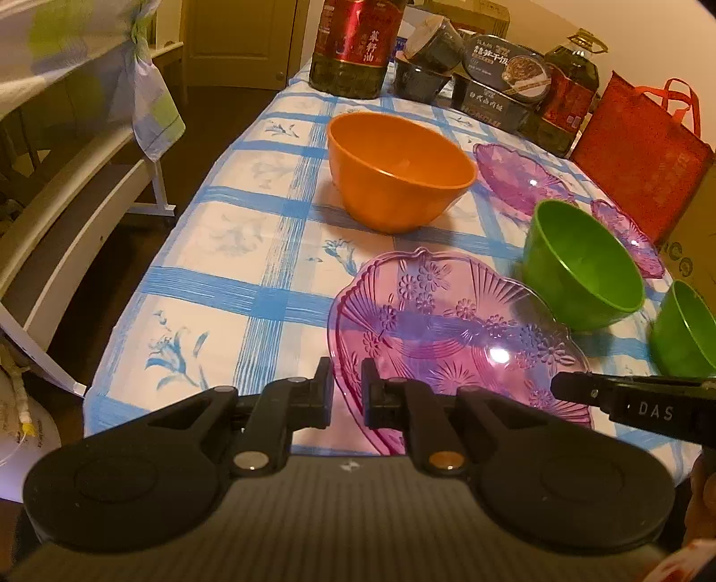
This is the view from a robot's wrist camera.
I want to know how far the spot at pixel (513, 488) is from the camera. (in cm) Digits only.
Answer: 4.7
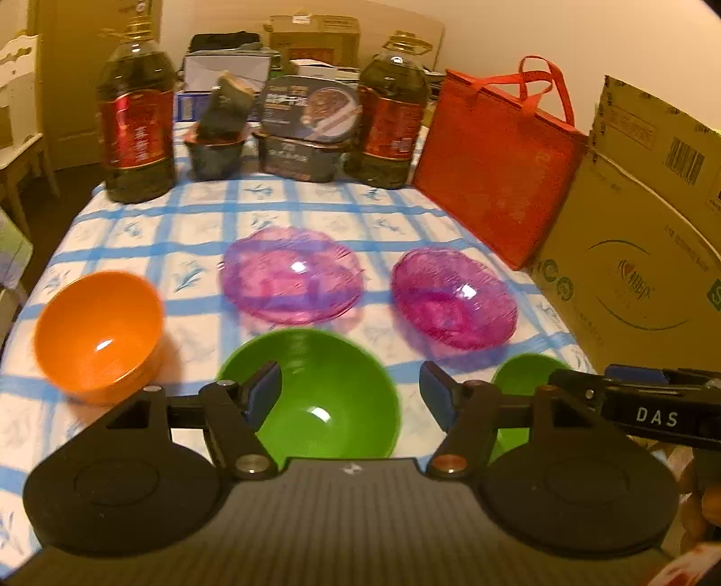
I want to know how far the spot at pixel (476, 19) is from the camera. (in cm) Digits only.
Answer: 124.4
